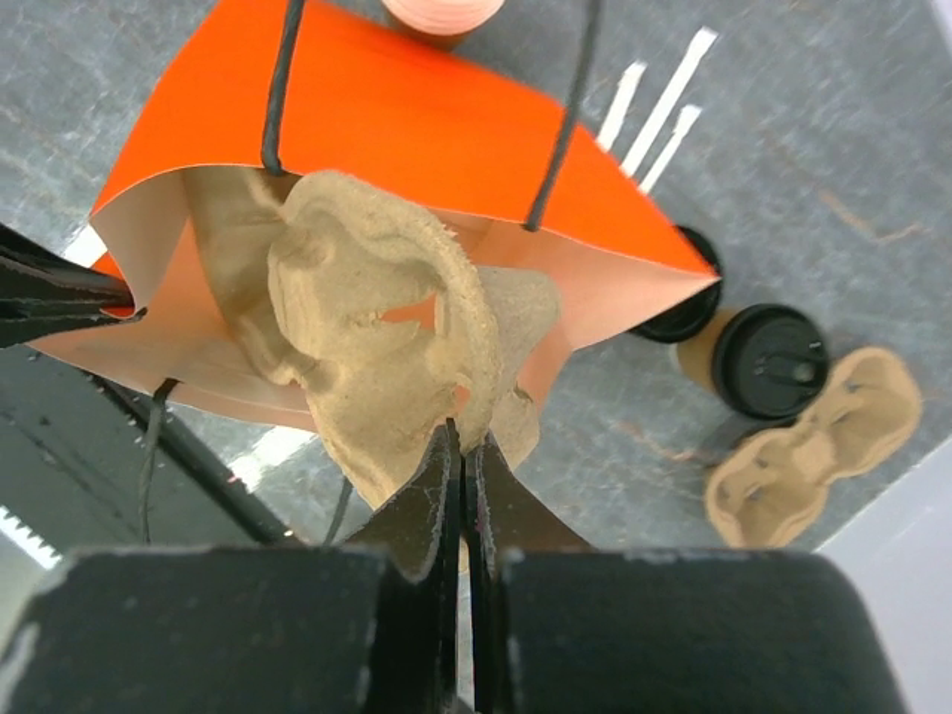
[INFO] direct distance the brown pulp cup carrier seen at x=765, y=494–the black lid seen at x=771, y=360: 8 in.
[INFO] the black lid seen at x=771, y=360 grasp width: 3 in.
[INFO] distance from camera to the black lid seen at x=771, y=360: 16 in.
